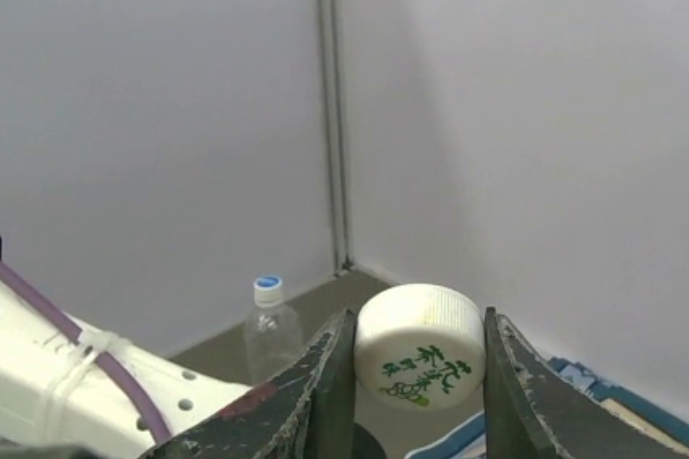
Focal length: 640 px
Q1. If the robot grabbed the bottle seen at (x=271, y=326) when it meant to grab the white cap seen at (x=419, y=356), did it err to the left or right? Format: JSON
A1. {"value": "left"}

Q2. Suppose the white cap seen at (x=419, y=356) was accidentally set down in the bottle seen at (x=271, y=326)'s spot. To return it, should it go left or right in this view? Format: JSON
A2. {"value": "right"}

